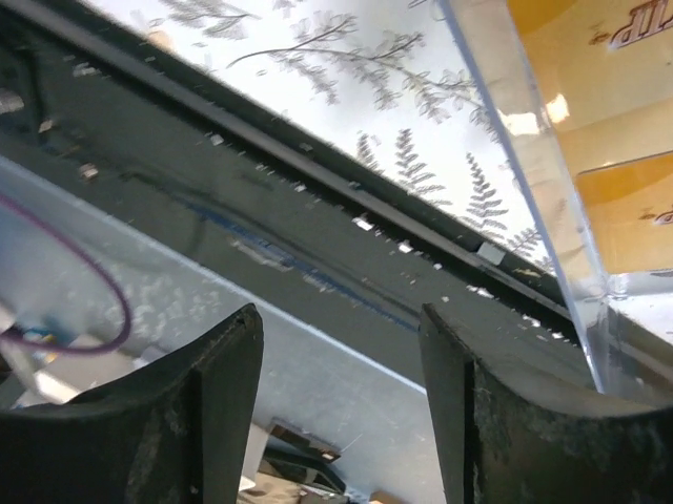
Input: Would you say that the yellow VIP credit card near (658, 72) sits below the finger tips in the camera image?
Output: no
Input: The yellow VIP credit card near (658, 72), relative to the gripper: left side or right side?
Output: right
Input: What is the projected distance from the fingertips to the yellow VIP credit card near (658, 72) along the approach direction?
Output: 50 millimeters
